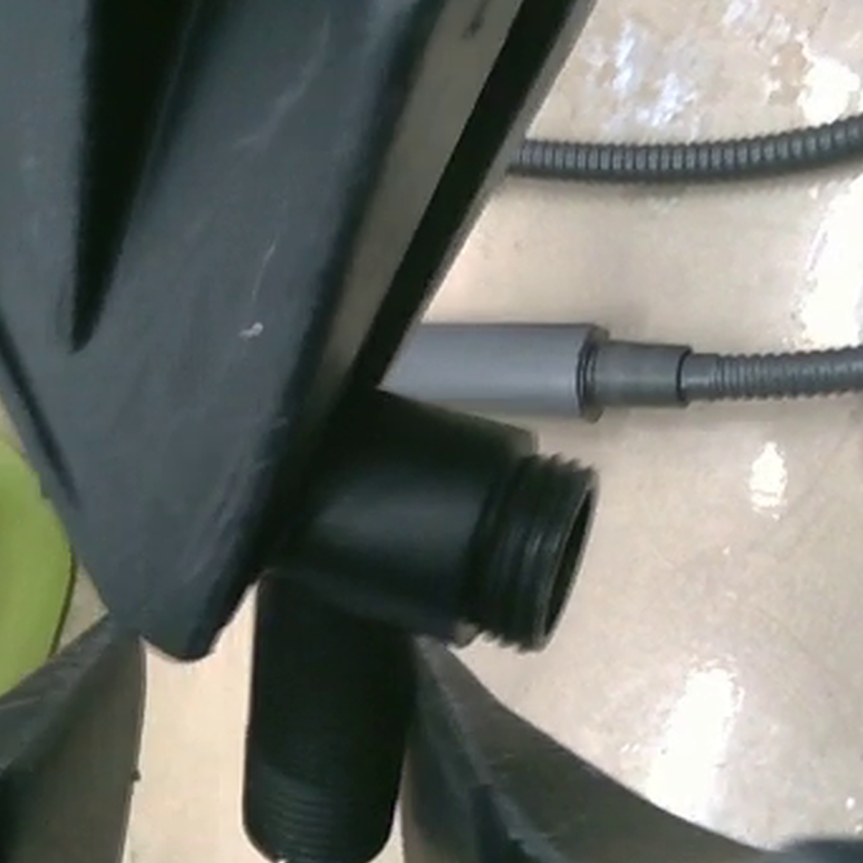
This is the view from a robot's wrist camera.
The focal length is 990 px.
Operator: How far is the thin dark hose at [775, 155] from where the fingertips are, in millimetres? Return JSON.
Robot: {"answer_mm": 247}
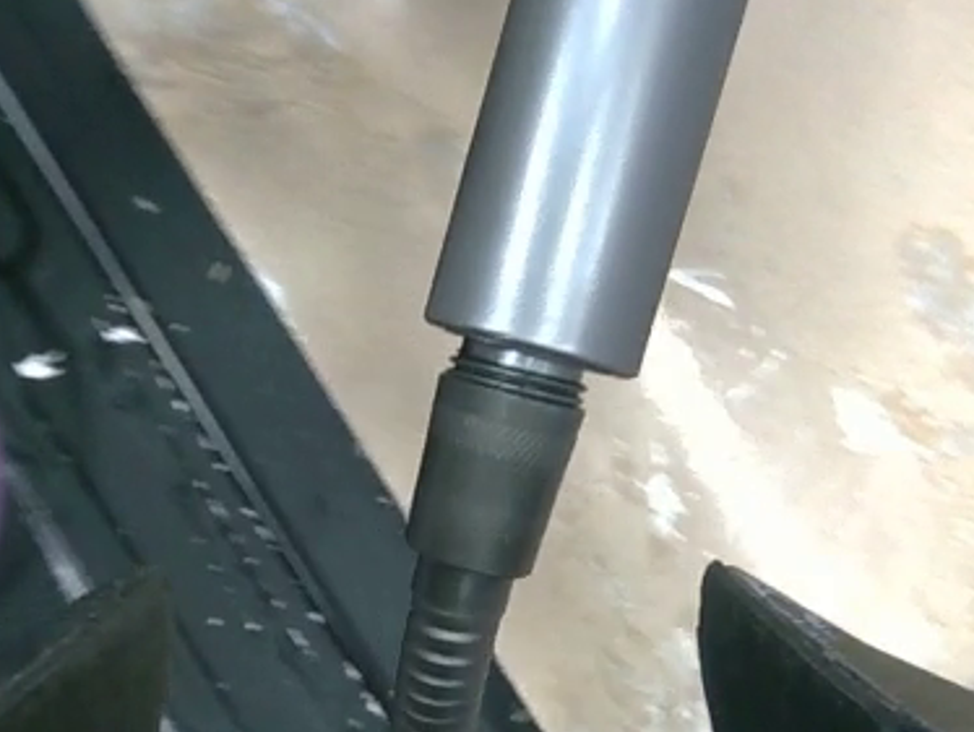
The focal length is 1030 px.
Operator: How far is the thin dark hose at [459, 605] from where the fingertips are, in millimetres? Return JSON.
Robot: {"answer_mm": 5}
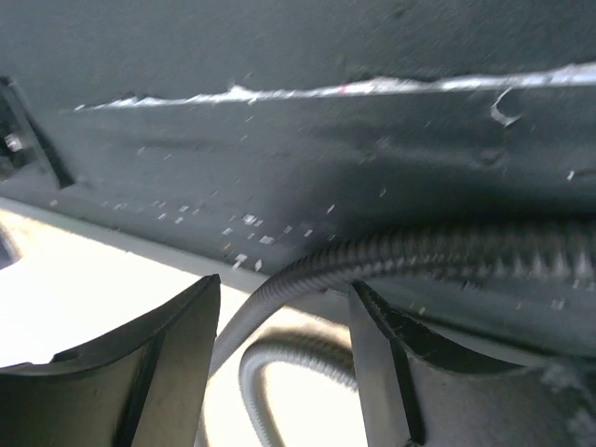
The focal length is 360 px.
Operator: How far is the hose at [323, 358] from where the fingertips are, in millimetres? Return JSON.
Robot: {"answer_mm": 44}
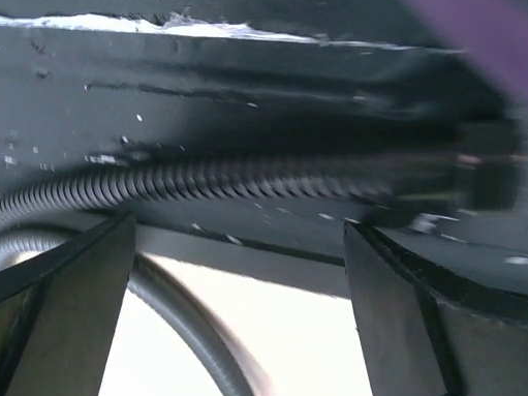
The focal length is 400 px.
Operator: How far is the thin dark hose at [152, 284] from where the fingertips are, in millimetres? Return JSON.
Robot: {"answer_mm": 60}
